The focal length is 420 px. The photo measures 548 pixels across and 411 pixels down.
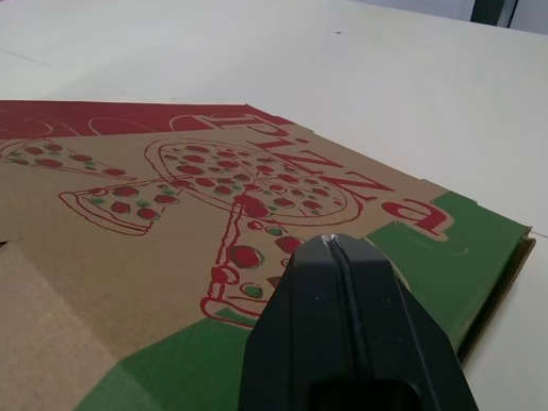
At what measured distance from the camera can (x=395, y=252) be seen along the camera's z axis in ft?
0.50

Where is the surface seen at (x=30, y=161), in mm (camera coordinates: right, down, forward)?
(-87, -16, 152)

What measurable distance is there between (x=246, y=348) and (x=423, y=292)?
8.4 centimetres

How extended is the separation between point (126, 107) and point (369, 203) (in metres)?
0.15

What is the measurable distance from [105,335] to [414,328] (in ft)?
0.20

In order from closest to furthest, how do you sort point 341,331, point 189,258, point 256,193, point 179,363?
1. point 341,331
2. point 179,363
3. point 189,258
4. point 256,193

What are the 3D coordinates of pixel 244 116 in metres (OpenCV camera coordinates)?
(-0.020, -0.060, 0.286)

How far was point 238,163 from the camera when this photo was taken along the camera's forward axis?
0.666 ft

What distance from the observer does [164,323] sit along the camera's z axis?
3.71 inches

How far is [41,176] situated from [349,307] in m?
0.12

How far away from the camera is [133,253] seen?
0.12 m

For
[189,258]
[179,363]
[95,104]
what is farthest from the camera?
[95,104]

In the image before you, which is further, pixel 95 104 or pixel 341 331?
pixel 95 104

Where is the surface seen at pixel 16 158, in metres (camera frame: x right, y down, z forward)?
(-0.091, -0.017, 0.152)

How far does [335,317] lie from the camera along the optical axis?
0.212 ft

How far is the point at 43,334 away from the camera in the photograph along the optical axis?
8.8cm

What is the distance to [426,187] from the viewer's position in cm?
22.7

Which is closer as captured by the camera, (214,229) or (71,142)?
(214,229)

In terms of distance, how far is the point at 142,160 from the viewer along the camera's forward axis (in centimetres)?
18.0

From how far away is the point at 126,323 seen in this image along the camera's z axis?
0.300 ft

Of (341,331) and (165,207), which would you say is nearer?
(341,331)

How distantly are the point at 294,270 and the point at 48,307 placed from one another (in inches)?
2.20

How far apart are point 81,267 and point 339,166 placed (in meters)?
0.15
